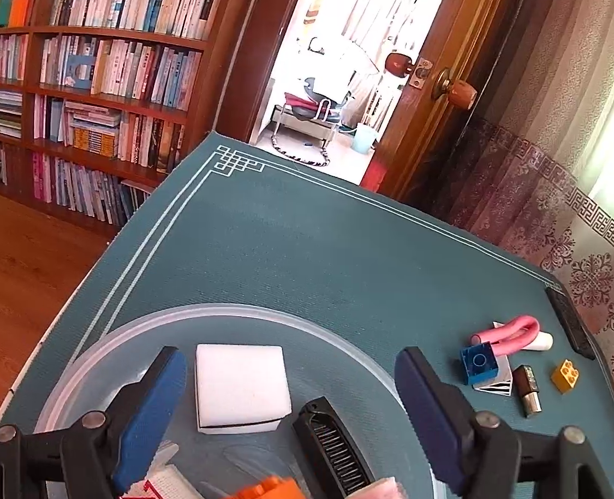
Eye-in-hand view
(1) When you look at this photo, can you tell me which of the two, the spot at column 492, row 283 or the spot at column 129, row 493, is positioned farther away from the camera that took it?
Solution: Looks like the spot at column 492, row 283.
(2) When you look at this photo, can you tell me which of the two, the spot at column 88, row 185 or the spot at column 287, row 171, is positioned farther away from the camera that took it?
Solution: Looks like the spot at column 88, row 185.
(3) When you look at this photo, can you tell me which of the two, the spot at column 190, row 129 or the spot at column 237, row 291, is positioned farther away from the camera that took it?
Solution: Looks like the spot at column 190, row 129.
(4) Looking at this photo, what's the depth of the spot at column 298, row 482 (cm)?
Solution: Somewhere near 16.2 centimetres.
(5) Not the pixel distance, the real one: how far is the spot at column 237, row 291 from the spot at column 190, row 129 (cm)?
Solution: Somewhere around 91.0 centimetres.
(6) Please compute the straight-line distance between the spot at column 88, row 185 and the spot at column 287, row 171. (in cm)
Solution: Close to 111.4 centimetres.
